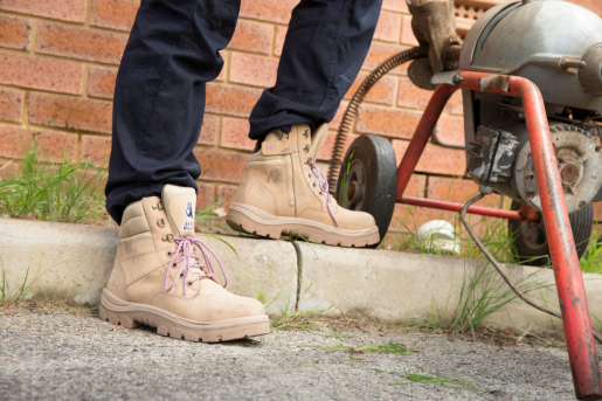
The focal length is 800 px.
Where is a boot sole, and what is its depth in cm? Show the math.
Pixel: (178, 323)
Opposite edges: (98, 310), (268, 333)
Apparent size = sqrt((268 - 98)^2 + (333 - 310)^2) = 172 px
True size ≈ 25.8 cm
Depth = focal length * true size / apparent size = 800 * 25.8 / 172 = 120.0 cm
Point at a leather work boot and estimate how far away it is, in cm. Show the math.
Pixel: (173, 276)
Opposite edges: (123, 215), (226, 339)
Apparent size = sqrt((226 - 123)^2 + (339 - 215)^2) = 161 px
True size ≈ 25.1 cm
Depth = focal length * true size / apparent size = 800 * 25.1 / 161 = 124.7 cm
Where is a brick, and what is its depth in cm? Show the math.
Pixel: (80, 43)
Opposite edges: (37, 36), (123, 49)
Apparent size = sqrt((123 - 37)^2 + (49 - 36)^2) = 87 px
True size ≈ 19.9 cm
Depth = focal length * true size / apparent size = 800 * 19.9 / 87 = 183.0 cm
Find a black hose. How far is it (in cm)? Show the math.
Pixel: (366, 90)
Opposite edges: (329, 185), (452, 46)
Apparent size = sqrt((452 - 329)^2 + (185 - 46)^2) = 186 px
True size ≈ 40.3 cm
Depth = focal length * true size / apparent size = 800 * 40.3 / 186 = 173.3 cm
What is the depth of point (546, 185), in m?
1.16
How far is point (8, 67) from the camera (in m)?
1.80
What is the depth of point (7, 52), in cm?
179.9
